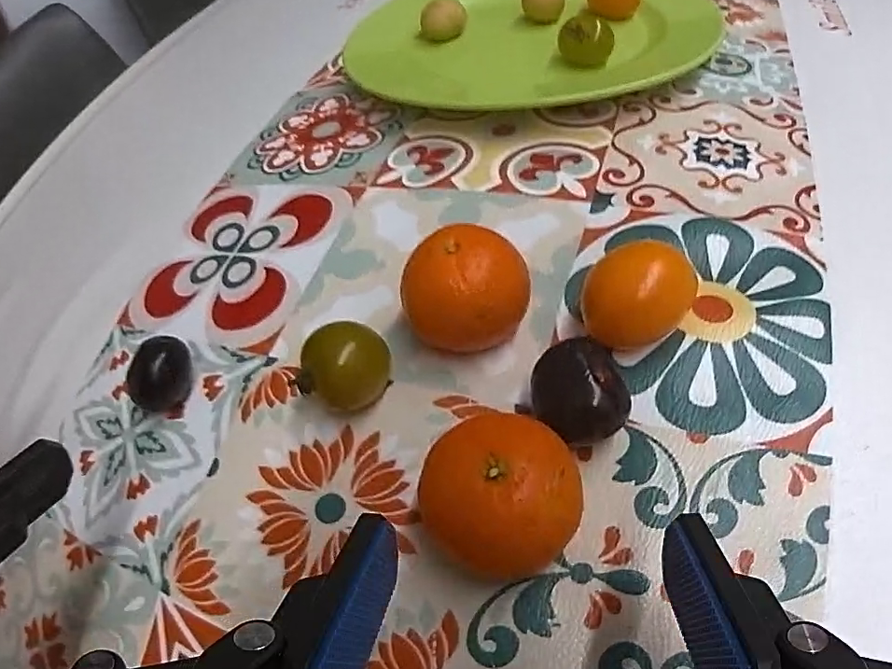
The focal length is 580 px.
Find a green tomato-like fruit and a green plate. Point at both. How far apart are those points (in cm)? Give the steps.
Green tomato-like fruit: at (342, 360), depth: about 15.9 cm
Green plate: at (503, 61), depth: about 27.8 cm
Difference across the image: about 16.8 cm
Depth difference = 27.8 - 15.9 = 11.9 cm
Total distance = sqrt(difference across the image^2 + depth difference^2) = sqrt(16.8^2 + 11.9^2) = 20.6 cm
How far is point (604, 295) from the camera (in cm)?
16.1
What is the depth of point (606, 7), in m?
0.289
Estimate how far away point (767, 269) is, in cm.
19.0
